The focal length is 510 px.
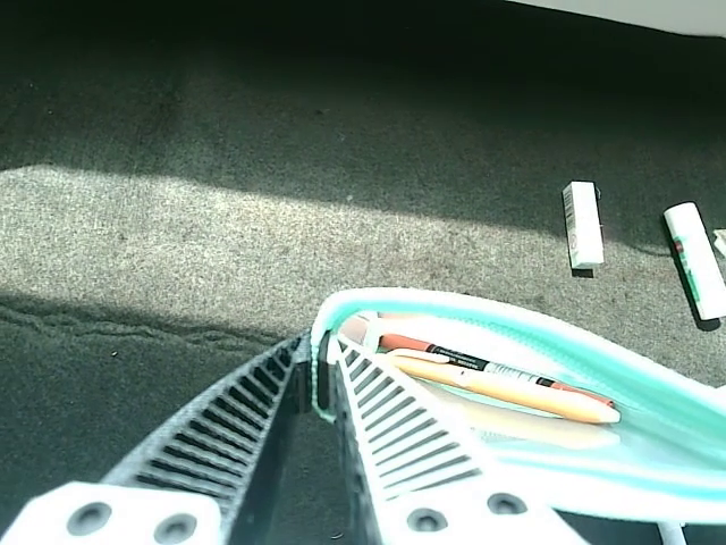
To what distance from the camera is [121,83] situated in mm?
356

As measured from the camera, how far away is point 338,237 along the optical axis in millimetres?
334

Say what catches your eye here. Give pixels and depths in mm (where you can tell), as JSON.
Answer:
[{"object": "red pen", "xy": [454, 354]}, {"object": "white glue stick", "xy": [694, 258], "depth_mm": 336}, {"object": "white eraser", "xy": [582, 225], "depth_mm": 336}, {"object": "pale orange pen", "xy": [509, 386]}]

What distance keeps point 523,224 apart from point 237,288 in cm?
19.2

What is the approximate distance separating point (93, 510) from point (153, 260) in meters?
0.275

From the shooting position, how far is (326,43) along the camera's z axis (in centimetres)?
37.1

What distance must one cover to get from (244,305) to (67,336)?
4.18 inches

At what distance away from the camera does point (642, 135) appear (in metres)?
0.362

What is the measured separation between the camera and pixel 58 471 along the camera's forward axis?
289 mm

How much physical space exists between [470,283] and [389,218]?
6.8 centimetres

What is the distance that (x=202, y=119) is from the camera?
1.155 feet

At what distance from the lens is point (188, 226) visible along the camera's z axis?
0.333 meters

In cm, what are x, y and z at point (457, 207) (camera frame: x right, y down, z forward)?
(6.0, -5.1, 34.3)

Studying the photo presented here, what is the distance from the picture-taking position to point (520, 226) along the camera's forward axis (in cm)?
34.1

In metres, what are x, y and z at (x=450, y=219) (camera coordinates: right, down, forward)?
(0.055, -0.043, 0.341)
